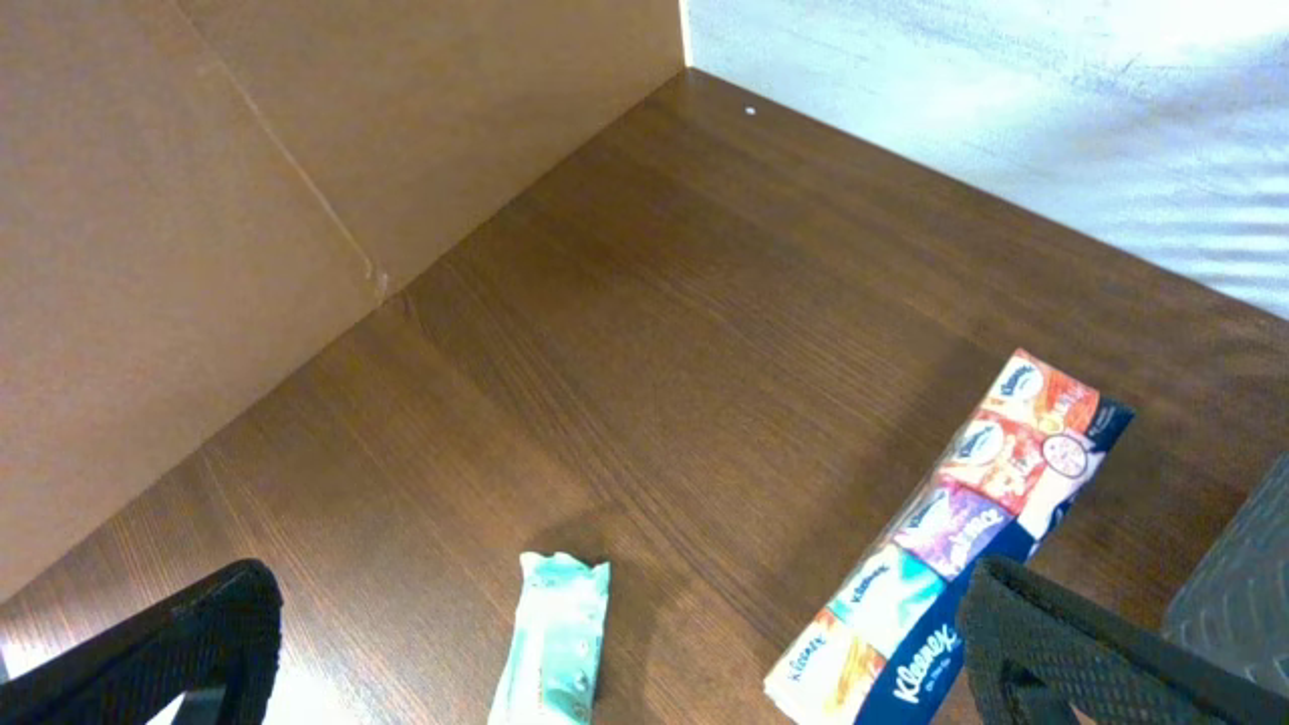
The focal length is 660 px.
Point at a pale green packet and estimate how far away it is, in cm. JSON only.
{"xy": [552, 663], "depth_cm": 38.1}
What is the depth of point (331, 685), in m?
0.43
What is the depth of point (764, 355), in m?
0.52
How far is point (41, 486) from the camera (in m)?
0.48
